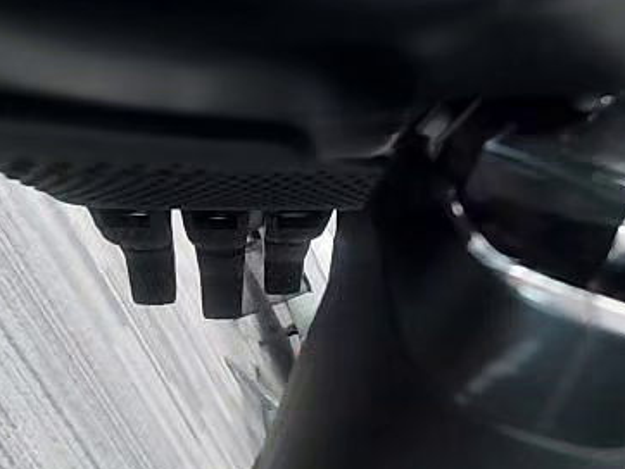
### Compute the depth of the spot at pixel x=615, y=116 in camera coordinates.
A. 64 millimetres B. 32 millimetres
A. 64 millimetres

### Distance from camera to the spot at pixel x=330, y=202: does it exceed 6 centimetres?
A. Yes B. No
A. Yes

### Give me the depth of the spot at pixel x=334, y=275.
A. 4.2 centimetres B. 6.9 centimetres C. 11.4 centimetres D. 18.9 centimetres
B. 6.9 centimetres

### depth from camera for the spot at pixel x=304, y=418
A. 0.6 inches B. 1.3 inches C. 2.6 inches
C. 2.6 inches

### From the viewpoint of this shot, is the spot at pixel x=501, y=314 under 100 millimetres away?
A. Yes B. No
A. Yes

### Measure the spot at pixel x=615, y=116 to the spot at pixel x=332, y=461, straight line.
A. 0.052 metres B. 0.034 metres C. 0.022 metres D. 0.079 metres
A. 0.052 metres

